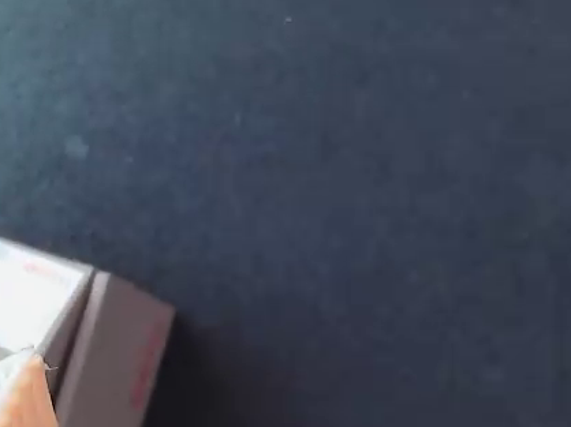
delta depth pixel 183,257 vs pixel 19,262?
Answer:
8.7 centimeters
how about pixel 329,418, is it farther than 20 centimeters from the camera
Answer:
yes
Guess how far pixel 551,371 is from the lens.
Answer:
33.8 centimeters
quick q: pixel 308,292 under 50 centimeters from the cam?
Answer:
yes
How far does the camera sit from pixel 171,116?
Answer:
42.3 centimeters
